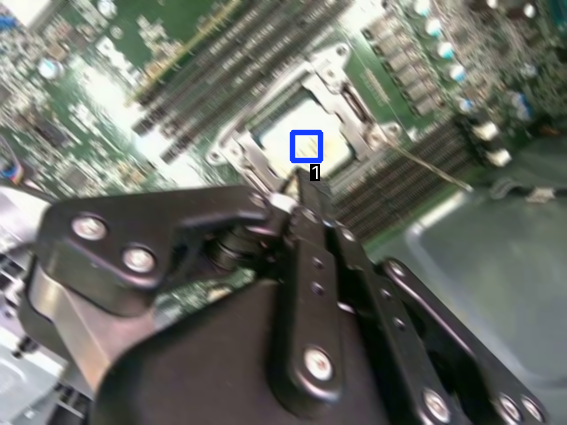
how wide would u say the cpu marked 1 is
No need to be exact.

2 inches

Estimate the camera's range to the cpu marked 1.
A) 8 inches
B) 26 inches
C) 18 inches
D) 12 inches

A

